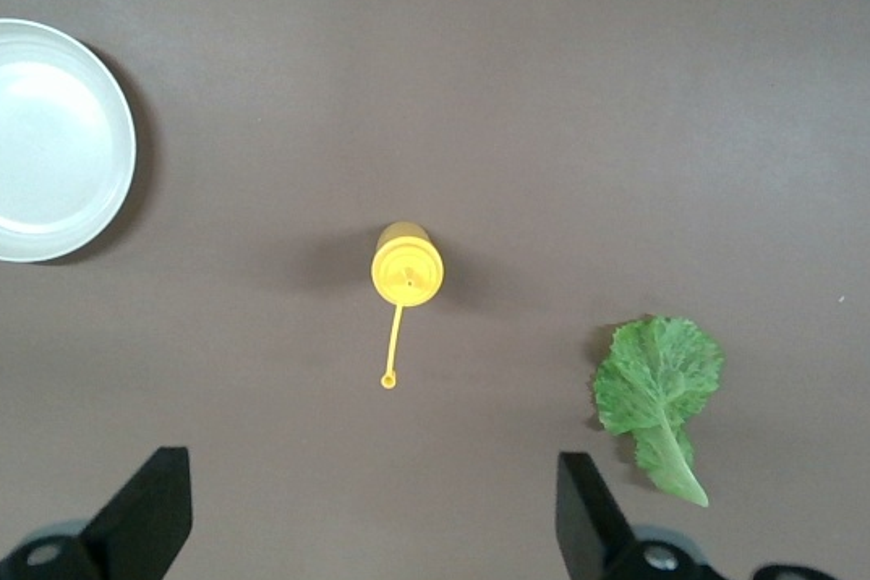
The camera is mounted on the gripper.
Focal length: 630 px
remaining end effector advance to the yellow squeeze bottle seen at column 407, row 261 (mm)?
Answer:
247 mm
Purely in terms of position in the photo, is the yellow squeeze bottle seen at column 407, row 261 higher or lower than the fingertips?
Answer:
higher
